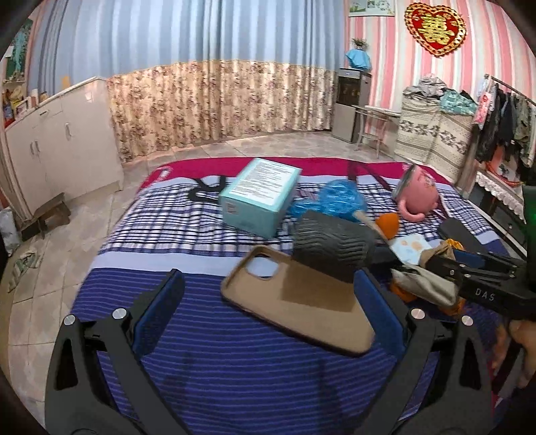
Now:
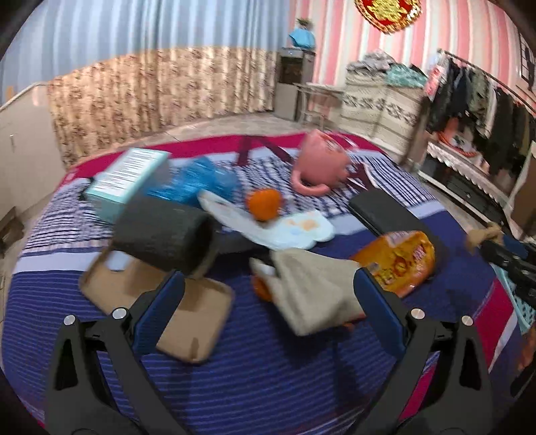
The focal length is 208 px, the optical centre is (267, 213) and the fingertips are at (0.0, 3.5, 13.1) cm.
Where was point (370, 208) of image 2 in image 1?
[454, 235]
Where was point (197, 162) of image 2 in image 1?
[339, 183]
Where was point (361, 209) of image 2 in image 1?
[448, 236]
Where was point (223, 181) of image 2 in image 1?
[358, 203]
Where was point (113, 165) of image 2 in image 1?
[243, 172]
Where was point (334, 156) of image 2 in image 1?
[430, 190]
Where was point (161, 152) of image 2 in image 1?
[291, 167]
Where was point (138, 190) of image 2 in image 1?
[284, 201]
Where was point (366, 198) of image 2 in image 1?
[449, 226]
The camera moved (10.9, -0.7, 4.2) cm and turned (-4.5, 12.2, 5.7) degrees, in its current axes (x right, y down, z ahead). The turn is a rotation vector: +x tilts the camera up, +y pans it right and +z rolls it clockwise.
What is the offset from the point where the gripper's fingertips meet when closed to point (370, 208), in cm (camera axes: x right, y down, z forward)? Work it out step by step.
Match in image 1: (454, 235)
Lens distortion: too large to triangulate
Estimated depth ≈ 24.6 cm
Right of the camera ≈ 13.3 cm
Down from the camera ≈ -0.6 cm
From the fingertips = (right, down, depth) - fingertips = (13.3, -0.6, 24.6) - (0.0, 3.5, 13.1) = (13.3, -4.1, 11.5) cm
Between the fingers? no
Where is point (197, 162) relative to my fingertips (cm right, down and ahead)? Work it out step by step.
Match in image 1: (339, 183)
Lens distortion: too large to triangulate
Estimated depth ≈ 21.3 cm
Right of the camera ≈ -7.6 cm
Down from the camera ≈ -5.5 cm
From the fingertips = (right, down, depth) - fingertips = (-7.6, -5.5, 21.3) - (0.0, 3.5, 13.1) = (-7.6, -9.0, 8.2) cm
Between the fingers? no
